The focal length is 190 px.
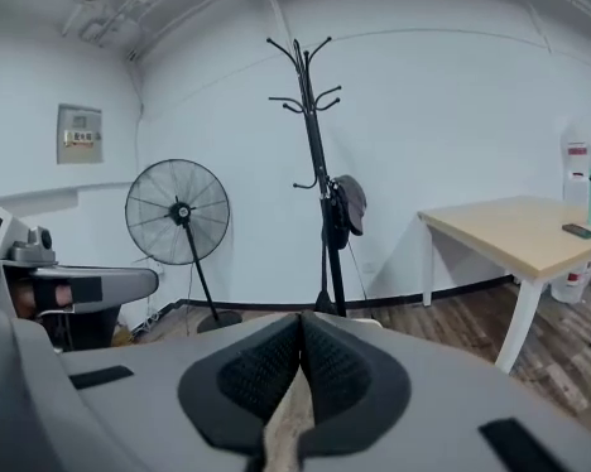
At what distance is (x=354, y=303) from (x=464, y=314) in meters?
0.907

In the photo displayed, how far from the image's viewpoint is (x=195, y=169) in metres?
1.403

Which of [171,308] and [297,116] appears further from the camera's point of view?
[171,308]

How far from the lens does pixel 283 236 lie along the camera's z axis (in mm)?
1646

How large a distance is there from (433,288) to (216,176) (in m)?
2.172

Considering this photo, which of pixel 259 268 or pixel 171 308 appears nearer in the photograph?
pixel 259 268

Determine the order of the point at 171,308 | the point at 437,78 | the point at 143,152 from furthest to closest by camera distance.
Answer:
the point at 171,308
the point at 143,152
the point at 437,78

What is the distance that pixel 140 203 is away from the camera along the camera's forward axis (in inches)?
49.00

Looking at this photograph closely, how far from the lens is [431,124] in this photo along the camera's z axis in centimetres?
112.1

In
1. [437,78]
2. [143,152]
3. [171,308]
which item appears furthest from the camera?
[171,308]

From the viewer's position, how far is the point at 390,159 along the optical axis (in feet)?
4.171

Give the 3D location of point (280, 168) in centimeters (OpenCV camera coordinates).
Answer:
(-11.9, -54.7, 150.2)

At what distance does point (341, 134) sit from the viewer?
1.313 m

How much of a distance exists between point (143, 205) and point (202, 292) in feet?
4.037

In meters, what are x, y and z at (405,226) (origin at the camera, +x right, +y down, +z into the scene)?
(0.850, -0.064, 1.362)

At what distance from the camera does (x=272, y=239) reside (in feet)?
5.509

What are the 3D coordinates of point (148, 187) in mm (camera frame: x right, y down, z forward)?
(-1144, -360, 1260)

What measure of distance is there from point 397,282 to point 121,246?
2.681 metres

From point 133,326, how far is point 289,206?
6.912 ft

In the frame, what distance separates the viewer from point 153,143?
5.793 ft

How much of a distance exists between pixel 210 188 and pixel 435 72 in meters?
2.060

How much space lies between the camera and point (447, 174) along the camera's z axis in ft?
3.882
